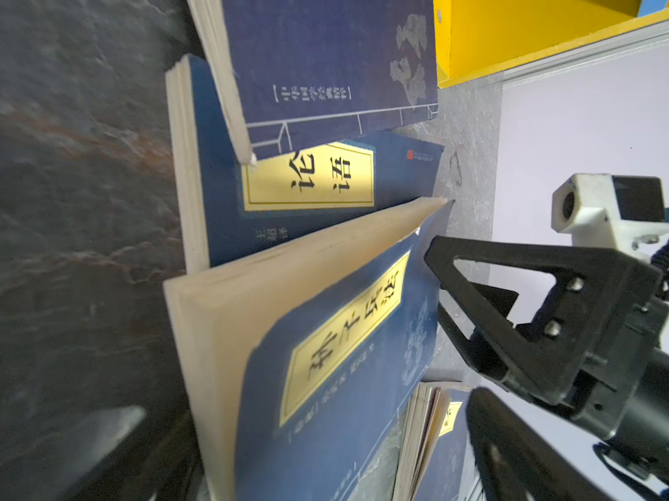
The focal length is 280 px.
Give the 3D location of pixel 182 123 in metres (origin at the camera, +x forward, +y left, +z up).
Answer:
(0.084, 0.045, 0.035)

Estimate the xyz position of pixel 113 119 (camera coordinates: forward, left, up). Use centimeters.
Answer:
(7.9, 6.2, 3.5)

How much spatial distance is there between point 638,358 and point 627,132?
21.24 inches

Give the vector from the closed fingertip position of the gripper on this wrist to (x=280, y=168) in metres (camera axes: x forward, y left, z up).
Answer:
(0.011, 0.020, 0.079)

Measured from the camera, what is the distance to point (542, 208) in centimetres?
49.7

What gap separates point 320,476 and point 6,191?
0.422 ft

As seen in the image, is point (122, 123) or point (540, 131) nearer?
point (122, 123)

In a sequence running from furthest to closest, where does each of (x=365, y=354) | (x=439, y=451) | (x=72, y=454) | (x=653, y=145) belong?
(x=653, y=145) > (x=439, y=451) > (x=365, y=354) > (x=72, y=454)

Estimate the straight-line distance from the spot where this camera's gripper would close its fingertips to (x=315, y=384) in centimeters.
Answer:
0.9

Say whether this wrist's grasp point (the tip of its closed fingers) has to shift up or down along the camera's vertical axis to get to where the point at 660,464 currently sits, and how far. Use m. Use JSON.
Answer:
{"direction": "down", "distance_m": 0.045}

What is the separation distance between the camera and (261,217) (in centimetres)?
10.2

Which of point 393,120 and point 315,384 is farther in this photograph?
point 393,120

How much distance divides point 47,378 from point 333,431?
92 mm

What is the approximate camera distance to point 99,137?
7.7 cm

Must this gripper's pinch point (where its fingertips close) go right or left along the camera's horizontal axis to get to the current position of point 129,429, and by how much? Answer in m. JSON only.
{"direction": "left", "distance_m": 0.061}

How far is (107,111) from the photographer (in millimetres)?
78

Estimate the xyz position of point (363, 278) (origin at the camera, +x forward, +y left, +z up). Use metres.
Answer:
(0.115, -0.012, -0.011)

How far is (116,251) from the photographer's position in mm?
81

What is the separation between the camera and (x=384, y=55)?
141 mm

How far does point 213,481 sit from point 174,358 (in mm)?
36

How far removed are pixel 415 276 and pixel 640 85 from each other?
1.978ft

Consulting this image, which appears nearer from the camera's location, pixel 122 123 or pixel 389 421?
pixel 122 123

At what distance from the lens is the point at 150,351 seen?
0.089 m

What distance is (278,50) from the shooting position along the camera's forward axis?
90 millimetres

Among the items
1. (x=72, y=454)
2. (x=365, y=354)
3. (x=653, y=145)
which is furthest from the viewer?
(x=653, y=145)

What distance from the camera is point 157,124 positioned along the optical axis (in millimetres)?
88
